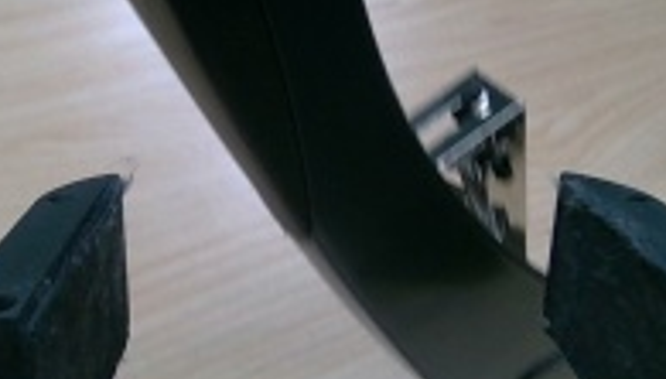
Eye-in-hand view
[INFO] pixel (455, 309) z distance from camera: 0.140 m
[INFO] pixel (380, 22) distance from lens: 0.481 m
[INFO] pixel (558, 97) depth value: 0.428 m
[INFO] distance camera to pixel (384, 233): 0.117 m
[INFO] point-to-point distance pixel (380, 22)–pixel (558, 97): 0.122 m
